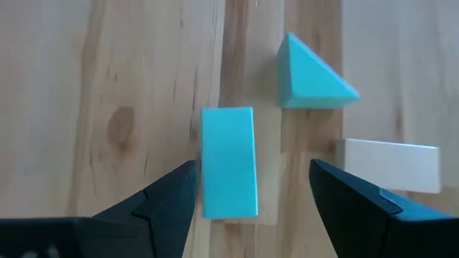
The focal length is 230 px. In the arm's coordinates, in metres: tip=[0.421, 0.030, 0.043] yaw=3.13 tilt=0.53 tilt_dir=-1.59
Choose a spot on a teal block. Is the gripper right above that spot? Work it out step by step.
Teal block: pixel (228, 167)
Going straight down, the gripper lands at: (253, 168)
Error right in the picture ≈ -0.014 m
Error up in the picture ≈ 0.001 m
Picture right, in the arm's axes = (cos(yaw), sin(yaw)) = (cos(3.13), sin(3.13)) = (-1.000, 0.012)
Picture up, in the arm's axes = (-sin(yaw), cos(yaw)) = (-0.012, -1.000)
Move = error right × picture right + error up × picture up = -0.014 × (-1.000, 0.012) + 0.001 × (-0.012, -1.000) = (0.014, -0.001) m
Goal = tip + move = (0.421, 0.030) + (0.014, -0.001) = (0.435, 0.029) m
Distance to move = √(0.014² + (-0.001)²) = 0.014 m
Lined up (within 0.02 m)? 0.014 < 0.02, so yes
